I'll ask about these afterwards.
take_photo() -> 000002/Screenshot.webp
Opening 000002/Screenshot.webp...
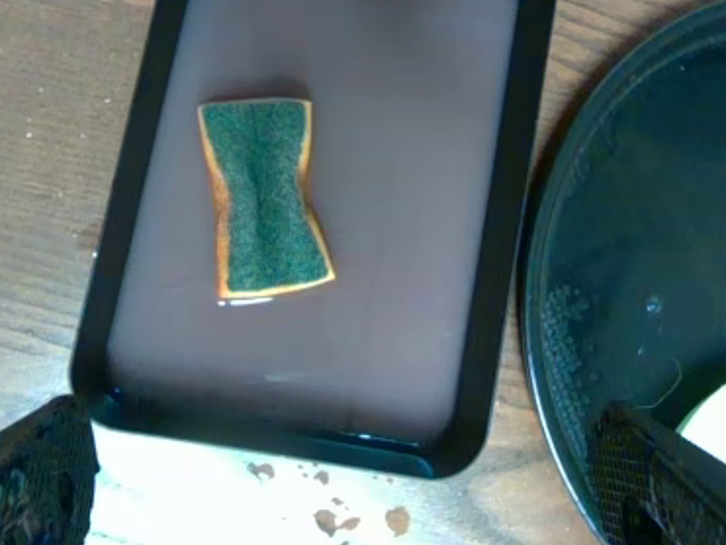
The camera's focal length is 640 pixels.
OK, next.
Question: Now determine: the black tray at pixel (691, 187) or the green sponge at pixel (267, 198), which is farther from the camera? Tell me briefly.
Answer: I think the black tray.

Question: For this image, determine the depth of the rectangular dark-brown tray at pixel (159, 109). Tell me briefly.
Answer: It's 317 mm away.

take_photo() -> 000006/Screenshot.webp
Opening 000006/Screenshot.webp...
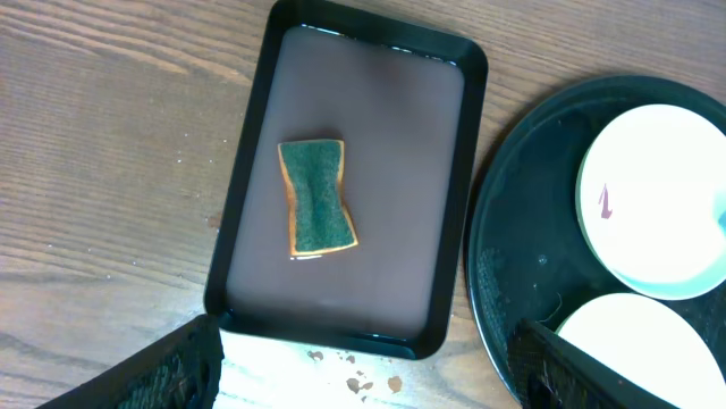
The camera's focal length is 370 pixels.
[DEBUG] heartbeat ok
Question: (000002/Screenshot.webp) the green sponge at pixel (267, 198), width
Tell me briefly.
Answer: Around 45 mm across.

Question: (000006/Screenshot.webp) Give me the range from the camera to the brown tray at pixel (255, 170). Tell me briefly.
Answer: Around 315 mm.

